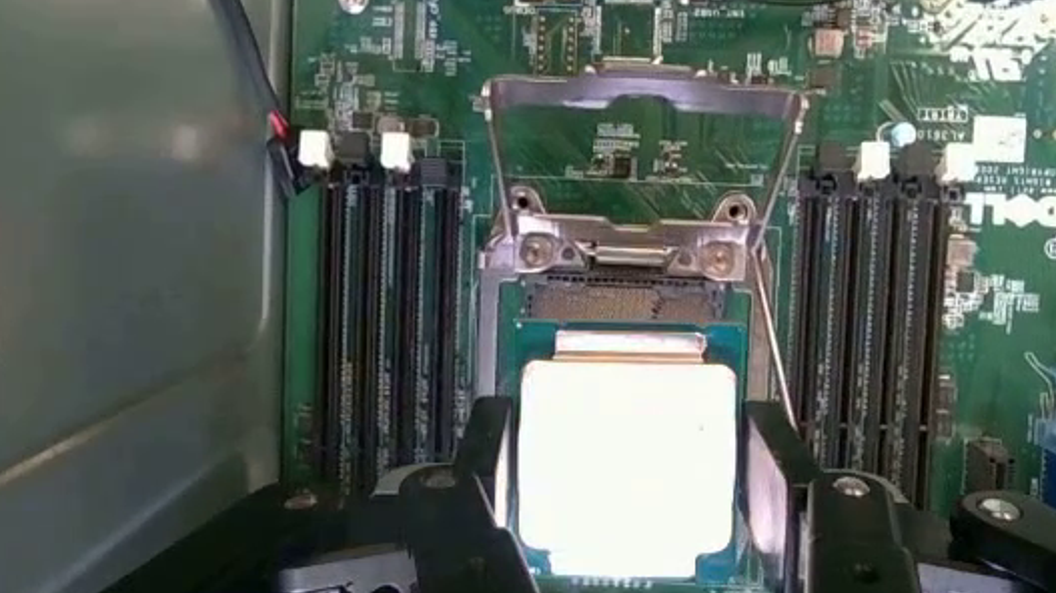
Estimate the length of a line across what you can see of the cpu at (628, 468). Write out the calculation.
Physical size ≈ 4.3 cm
Endpoints: (628, 331), (628, 579)
Apparent size = 579 - 331 = 248 px
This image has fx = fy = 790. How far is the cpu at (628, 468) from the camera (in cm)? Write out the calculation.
Distance = focal length × physical size / apparent size = 790 × 4.3 / 248 = 13.7 cm
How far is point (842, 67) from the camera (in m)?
0.20
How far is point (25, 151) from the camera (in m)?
0.12
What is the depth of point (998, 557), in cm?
9.4
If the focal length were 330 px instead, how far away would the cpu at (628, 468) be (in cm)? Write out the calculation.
Distance = focal length × physical size / apparent size = 330 × 4.3 / 248 = 5.7 cm
